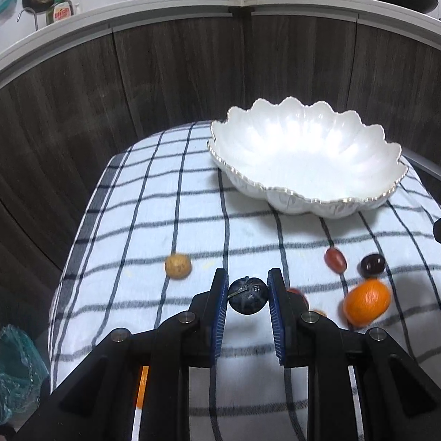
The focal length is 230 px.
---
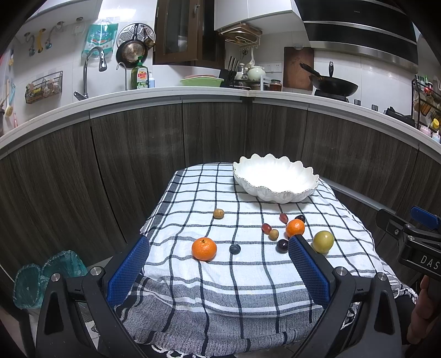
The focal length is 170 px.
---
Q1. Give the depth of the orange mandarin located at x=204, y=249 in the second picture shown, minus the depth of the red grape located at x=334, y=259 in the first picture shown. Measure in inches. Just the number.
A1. 2.9

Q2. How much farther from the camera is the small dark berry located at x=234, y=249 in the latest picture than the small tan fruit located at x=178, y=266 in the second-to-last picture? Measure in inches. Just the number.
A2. 4.1

